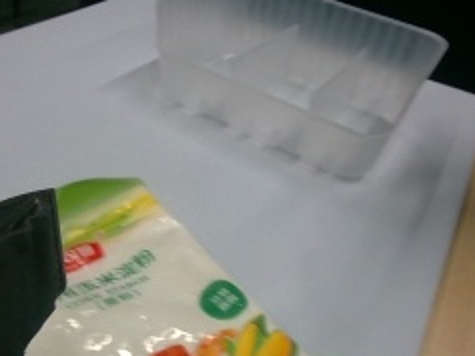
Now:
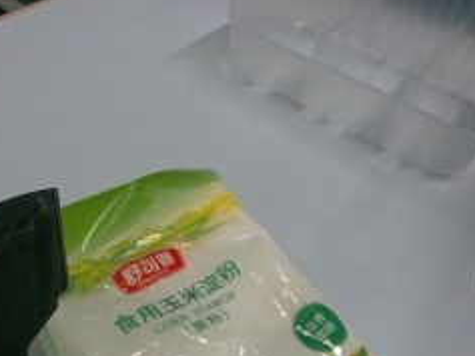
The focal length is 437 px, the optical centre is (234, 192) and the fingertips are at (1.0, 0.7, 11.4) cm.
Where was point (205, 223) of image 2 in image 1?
[125, 220]
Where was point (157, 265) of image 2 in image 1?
[77, 255]
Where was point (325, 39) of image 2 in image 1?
[242, 62]
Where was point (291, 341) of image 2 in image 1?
[196, 311]
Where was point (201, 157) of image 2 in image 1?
[131, 168]
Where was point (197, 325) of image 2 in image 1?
[108, 301]
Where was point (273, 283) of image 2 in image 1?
[184, 266]
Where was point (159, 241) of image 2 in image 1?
[81, 235]
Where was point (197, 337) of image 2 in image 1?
[107, 311]
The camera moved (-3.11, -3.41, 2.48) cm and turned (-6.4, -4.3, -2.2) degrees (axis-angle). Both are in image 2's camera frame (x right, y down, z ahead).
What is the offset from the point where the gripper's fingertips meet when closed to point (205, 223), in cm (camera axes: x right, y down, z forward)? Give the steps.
Match in image 1: (125, 220)
Lens distortion: small
Corrected for the turn = (125, 220) rotated by (6.4, 4.3, 2.2) degrees = (159, 168)
Disparity in y = 168 - 223 = -55 px
Pixels from centre = 168 - 192 = -24 px
Depth = (focal length * move down - pixels from centre * move ahead) / disparity = (437 * (-3.41) - (-24) * 2.48) / (-55) = (-1490.17 - (-59.52)) / (-55) = -1430.65 / (-55) = 26.0 cm
Right of the camera = (x - centre x) * depth / focal length = (205 - 234) * 26.0 / 437 = -1.7 cm
Down from the camera = (y - centre y) * depth / focal length = (223 - 192) * 26.0 / 437 = 1.8 cm
From the fingertips = (right, down, depth) - fingertips = (-1.7, 1.8, 26.0) - (1.0, 0.7, 11.4) = (-2.7, 1.1, 14.6) cm
Is that point where the fingertips would close? no
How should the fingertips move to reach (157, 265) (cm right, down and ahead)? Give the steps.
Match in image 1: (77, 255)
Lens distortion: small
Corrected for the turn = (77, 255) rotated by (6.4, 4.3, 2.2) degrees = (113, 200)
Disparity in y = 200 - 265 = -65 px
Pixels from centre = 200 - 192 = 8 px
Depth = (focal length * move down - pixels from centre * move ahead) / disparity = (437 * (-3.41) - 8 * 2.48) / (-65) = (-1490.17 - 19.84) / (-65) = -1510.01 / (-65) = 23.2 cm
Right of the camera = (x - centre x) * depth / focal length = (157 - 234) * 23.2 / 437 = -4.1 cm
Down from the camera = (y - centre y) * depth / focal length = (265 - 192) * 23.2 / 437 = 3.9 cm
From the fingertips = (right, down, depth) - fingertips = (-4.1, 3.9, 23.2) - (1.0, 0.7, 11.4) = (-5.1, 3.2, 11.8) cm
Is that point where the fingertips would close? no
